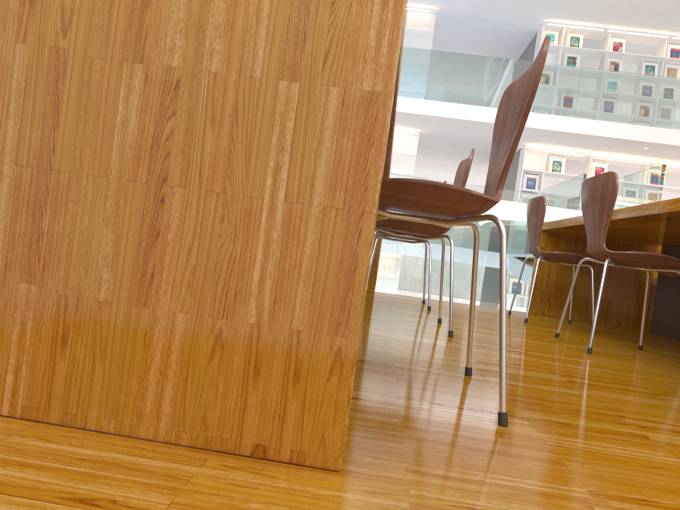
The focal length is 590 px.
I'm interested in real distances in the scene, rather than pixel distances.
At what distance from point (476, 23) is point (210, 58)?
1032 centimetres

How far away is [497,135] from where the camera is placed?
1.34 metres

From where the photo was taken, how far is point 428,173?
13862 millimetres

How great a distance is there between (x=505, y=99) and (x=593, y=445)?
2.56ft

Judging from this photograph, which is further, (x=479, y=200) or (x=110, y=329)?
(x=479, y=200)

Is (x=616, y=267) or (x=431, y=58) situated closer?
(x=616, y=267)

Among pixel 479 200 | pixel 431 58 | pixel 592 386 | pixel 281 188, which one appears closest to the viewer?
pixel 281 188

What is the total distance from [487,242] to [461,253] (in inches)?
7.5

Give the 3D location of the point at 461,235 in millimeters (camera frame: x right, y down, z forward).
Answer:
(815, -132, 3958)

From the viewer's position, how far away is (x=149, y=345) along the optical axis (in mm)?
717

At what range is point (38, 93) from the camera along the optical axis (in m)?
0.73

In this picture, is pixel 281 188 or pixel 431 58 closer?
pixel 281 188

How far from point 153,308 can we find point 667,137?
9.18m

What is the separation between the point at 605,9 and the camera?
29.0 feet

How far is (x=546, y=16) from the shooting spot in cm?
938

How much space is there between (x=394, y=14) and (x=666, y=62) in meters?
10.7

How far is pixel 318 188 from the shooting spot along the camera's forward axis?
70 cm

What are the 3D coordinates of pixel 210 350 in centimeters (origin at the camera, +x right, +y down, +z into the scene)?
(-16, 12, 71)

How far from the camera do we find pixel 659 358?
234 centimetres

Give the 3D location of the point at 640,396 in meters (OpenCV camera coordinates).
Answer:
(0.75, 0.35, 1.47)

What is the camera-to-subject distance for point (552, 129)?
332 inches

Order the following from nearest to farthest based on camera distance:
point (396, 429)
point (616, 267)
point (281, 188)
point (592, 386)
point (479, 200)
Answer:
point (281, 188) < point (396, 429) < point (479, 200) < point (592, 386) < point (616, 267)

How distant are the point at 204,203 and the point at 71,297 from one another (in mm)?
202
